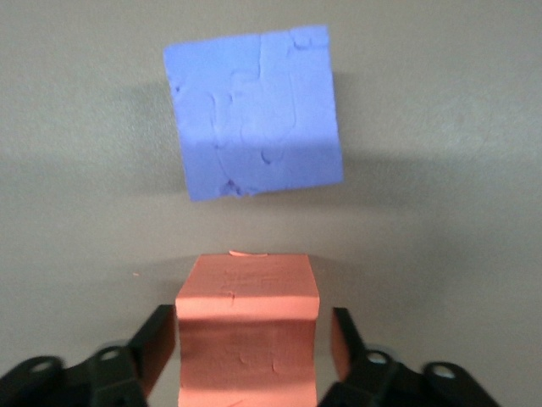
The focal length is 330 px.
What's the camera depth reading for point (x=184, y=188)?
0.186 m.
Locate a purple-blue block with one point.
(x=254, y=110)
Report the depth value at point (x=413, y=93).
0.182 m.
Where in the image can you see the orange block?
(x=247, y=292)
